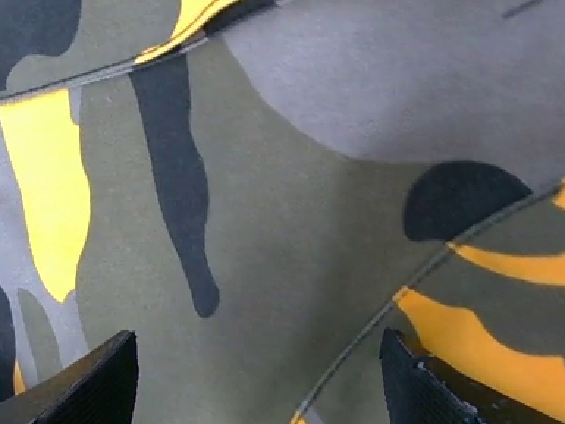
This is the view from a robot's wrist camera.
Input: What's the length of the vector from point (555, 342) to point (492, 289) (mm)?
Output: around 18 millimeters
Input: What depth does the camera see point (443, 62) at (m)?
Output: around 0.132 meters
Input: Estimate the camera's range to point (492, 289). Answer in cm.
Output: around 13.7 centimeters
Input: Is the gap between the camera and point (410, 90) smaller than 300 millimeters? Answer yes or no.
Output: yes
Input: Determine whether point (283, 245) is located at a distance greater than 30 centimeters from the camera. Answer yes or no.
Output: no
